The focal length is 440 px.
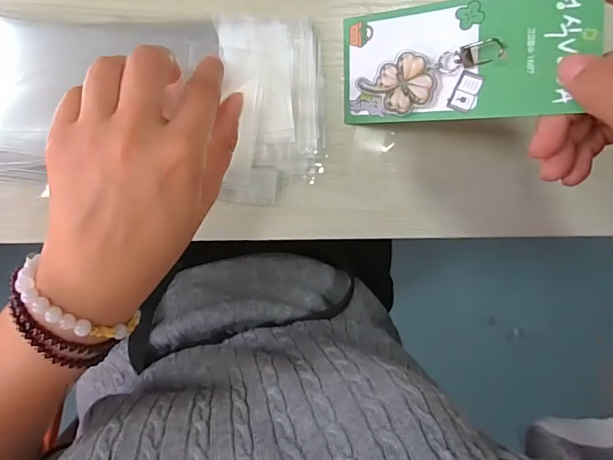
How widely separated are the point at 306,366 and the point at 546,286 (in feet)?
2.48

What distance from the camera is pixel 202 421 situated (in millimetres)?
243

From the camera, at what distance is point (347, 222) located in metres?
0.30

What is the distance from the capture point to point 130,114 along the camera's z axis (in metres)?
0.19

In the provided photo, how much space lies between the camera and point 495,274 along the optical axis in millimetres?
959

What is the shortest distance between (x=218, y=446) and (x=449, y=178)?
0.695ft

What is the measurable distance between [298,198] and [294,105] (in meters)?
0.06

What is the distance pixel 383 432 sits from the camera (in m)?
0.23

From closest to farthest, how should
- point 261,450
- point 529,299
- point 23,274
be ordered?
point 23,274
point 261,450
point 529,299

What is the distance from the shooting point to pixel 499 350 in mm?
979

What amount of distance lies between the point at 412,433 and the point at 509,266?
0.79m

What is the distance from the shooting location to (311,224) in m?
0.29

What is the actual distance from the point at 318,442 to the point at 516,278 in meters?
0.81

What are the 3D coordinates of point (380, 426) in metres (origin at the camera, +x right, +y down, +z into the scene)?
(0.034, 0.092, 0.231)

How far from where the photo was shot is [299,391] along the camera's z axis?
0.26 meters

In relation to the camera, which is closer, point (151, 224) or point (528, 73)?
point (151, 224)

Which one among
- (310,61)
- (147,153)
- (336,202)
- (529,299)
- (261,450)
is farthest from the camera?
(529,299)

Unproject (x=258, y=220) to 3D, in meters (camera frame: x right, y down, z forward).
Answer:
(-0.031, -0.007, 0.281)

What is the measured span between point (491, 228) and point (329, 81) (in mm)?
148

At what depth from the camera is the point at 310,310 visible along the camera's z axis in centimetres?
41.3

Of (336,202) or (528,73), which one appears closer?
(528,73)

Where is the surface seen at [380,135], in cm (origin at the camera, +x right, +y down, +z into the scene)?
(4.7, -6.2, 28.6)

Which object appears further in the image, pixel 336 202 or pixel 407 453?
pixel 336 202
